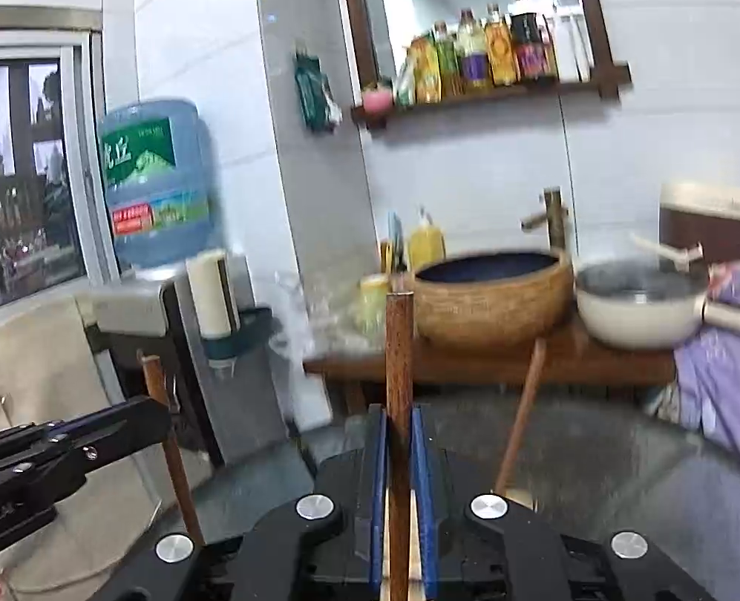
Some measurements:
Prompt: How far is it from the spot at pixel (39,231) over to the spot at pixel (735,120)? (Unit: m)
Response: 1.83 meters

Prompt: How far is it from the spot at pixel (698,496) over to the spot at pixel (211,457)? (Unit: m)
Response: 0.98 meters

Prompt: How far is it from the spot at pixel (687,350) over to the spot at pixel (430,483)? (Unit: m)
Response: 0.82 meters

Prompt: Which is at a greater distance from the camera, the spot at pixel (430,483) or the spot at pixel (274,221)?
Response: The spot at pixel (274,221)

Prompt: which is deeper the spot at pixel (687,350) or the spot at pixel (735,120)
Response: The spot at pixel (735,120)

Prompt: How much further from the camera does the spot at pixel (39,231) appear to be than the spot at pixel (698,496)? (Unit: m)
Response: 0.59 meters

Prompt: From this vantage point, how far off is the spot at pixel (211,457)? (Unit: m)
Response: 1.00 meters

